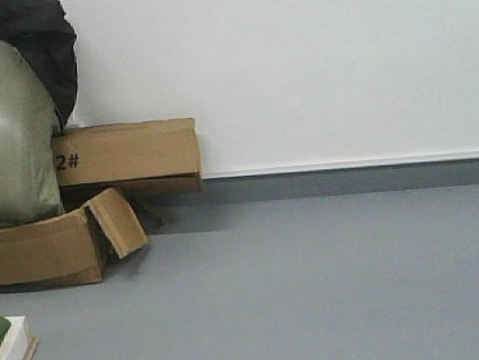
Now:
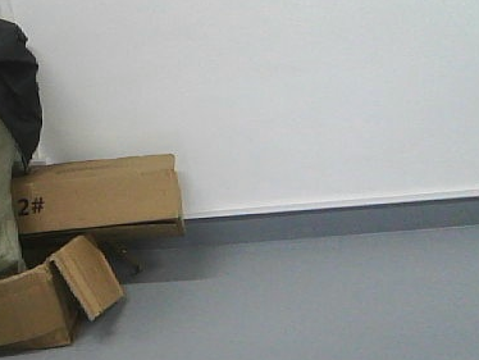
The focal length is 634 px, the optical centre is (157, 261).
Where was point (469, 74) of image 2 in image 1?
[460, 47]
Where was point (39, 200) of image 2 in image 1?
[74, 156]
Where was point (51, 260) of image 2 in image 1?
[86, 206]
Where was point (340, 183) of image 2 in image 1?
[343, 147]
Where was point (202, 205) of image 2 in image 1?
[219, 166]
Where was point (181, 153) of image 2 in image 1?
[200, 118]
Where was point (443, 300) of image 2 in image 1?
[431, 246]
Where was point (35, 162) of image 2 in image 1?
[70, 124]
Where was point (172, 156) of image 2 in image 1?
[192, 120]
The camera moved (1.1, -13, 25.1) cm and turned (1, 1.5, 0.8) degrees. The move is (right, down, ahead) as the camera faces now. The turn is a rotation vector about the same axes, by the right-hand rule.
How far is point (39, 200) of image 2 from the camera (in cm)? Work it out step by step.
In image 1: (74, 156)
Lens distortion: small
Corrected for the turn = (74, 156) rotated by (-1, -1.5, -0.8) degrees = (56, 168)
Disparity in y = 168 − 200 = -32 px
Pixels from centre = 168 − 261 = -93 px
Depth = (focal length × move down − pixels from centre × move ahead) ÷ disparity = (634 × (-13) − (-93) × 25.1) ÷ (-32) = (-8242 − (-2334.3)) ÷ (-32) = -5907.7 ÷ (-32) = 184.6 cm
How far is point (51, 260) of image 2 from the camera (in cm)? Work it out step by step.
In image 1: (86, 206)
Lens distortion: small
Corrected for the turn = (86, 206) rotated by (-1, -1.5, -0.8) degrees = (69, 218)
Disparity in y = 218 − 260 = -42 px
Pixels from centre = 218 − 261 = -43 px
Depth = (focal length × move down − pixels from centre × move ahead) ÷ disparity = (634 × (-13) − (-43) × 25.1) ÷ (-42) = (-8242 − (-1079.3)) ÷ (-42) = -7162.7 ÷ (-42) = 170.5 cm
